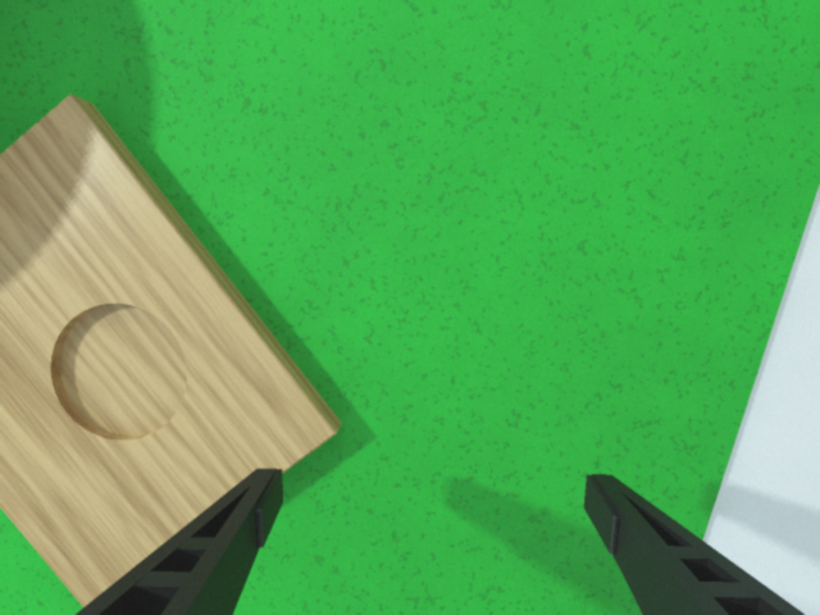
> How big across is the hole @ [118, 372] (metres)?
0.039
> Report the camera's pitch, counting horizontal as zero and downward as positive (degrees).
84
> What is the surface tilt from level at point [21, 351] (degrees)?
0
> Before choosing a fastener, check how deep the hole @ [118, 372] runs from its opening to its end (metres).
0.004
